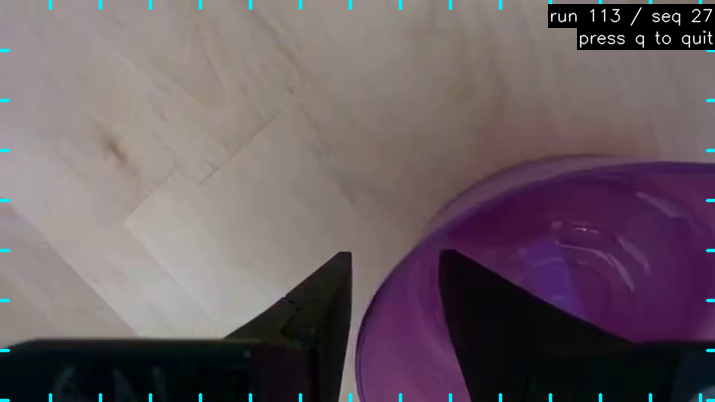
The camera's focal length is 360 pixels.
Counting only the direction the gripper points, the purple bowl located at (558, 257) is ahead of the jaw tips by 0.01 m.
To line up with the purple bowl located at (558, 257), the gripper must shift right.
